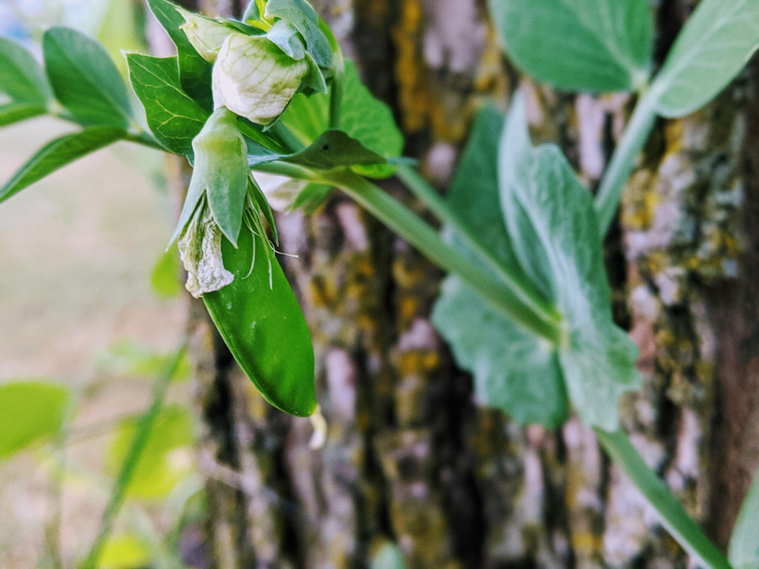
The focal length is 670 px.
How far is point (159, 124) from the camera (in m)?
0.130
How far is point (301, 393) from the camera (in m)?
0.120
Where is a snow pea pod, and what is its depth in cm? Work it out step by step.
Pixel: (266, 326)
Edges: (225, 238), (299, 416)
Size in the image = sqrt((299 - 225)^2 + (416 - 238)^2) = 193 px
Real size ≈ 3.4 cm
Depth = focal length * real size / size in the image = 670 * 3.4 / 193 = 11.8 cm
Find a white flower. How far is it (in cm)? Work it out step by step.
Pixel: (255, 77)
Edges: (217, 58), (293, 96)
Size in the image = sqrt((293 - 217)^2 + (96 - 58)^2) = 85 px
Real size ≈ 1.5 cm
Depth = focal length * real size / size in the image = 670 * 1.5 / 85 = 11.8 cm
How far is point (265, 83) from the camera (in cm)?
11.4
